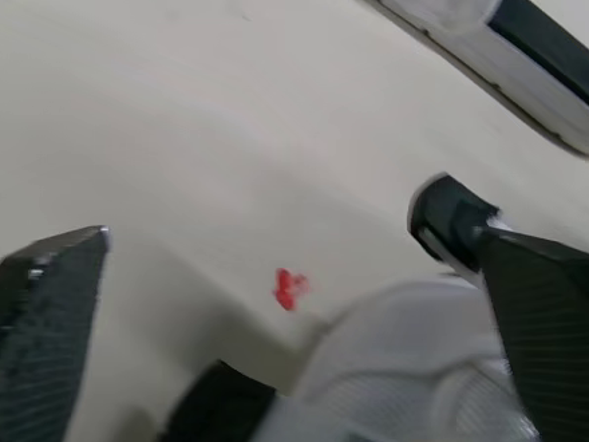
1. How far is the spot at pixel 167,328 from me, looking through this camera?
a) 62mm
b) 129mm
b
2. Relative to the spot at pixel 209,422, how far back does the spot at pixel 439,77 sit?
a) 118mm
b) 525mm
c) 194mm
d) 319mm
c
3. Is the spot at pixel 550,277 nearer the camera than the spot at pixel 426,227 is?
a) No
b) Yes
b
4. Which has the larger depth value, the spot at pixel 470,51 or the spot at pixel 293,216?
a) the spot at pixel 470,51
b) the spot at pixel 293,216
a
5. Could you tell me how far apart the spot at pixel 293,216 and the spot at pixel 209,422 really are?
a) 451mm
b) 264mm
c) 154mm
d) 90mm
d
